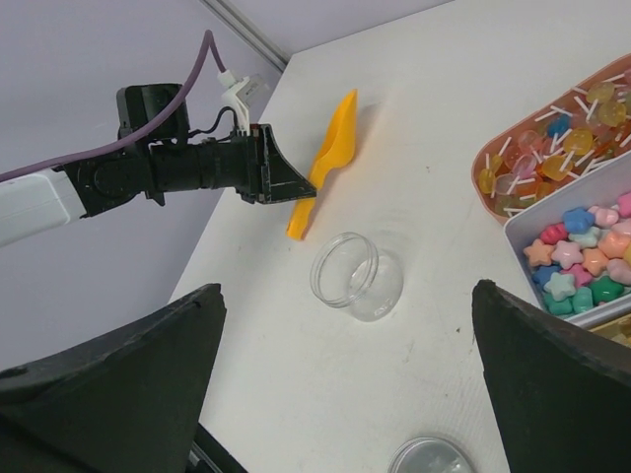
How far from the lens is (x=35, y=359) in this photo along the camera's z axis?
0.75 meters

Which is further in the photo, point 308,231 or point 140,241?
point 140,241

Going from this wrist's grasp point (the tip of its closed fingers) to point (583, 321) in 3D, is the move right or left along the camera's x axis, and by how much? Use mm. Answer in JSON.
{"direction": "right", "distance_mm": 167}

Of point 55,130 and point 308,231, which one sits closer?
point 308,231

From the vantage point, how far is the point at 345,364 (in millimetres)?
468

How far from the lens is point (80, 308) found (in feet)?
2.57

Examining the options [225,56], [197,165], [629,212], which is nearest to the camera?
[629,212]

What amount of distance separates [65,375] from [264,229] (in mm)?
633

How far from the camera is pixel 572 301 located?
31.0 centimetres

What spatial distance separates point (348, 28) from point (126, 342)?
81.2cm

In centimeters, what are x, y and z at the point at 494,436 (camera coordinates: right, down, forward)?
(14.4, 16.0, 32.8)

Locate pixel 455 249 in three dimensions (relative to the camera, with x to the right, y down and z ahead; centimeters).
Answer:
(14.5, 1.4, 42.9)

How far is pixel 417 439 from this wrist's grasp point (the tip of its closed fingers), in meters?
0.28

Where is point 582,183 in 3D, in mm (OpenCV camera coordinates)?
(204, -41, 309)

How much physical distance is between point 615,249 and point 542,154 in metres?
0.11

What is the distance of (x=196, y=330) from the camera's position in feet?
0.41

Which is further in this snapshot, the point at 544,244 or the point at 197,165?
the point at 197,165

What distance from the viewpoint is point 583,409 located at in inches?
2.93

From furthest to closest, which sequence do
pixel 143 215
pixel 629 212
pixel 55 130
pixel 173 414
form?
1. pixel 143 215
2. pixel 55 130
3. pixel 629 212
4. pixel 173 414

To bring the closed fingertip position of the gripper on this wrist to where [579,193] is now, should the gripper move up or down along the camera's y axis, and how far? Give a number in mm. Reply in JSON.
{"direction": "up", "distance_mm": 53}

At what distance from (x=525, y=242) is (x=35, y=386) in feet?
1.18

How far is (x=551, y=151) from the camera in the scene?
0.36 meters

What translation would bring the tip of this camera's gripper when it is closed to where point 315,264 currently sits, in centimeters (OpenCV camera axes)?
(-1.1, 1.8, 42.3)

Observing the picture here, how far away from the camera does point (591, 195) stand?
1.051ft

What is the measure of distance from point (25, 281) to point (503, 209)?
0.74 meters

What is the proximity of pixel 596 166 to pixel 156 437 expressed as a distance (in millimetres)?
355

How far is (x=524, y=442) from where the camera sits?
100mm
